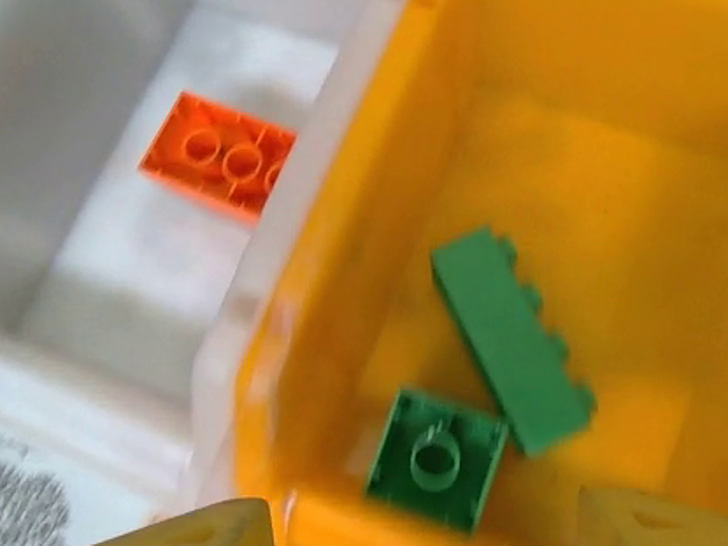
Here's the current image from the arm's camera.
From the green block @ 437,457, how far is the yellow-orange bin @ 676,123? Use centimeters. Reply in plain English. -> Measured point to point, the green block @ 437,457 and the yellow-orange bin @ 676,123 are 13.2 centimeters apart.
The green block @ 437,457 — how wide is it in reality? Use centimeters. Reply in plain English. -> For the green block @ 437,457, the width is 3.1 centimeters.
How much distance separates the camera from the white bin @ 37,290? Use centimeters. Reply in plain English. -> The camera sees the white bin @ 37,290 at a depth of 24.0 centimeters.
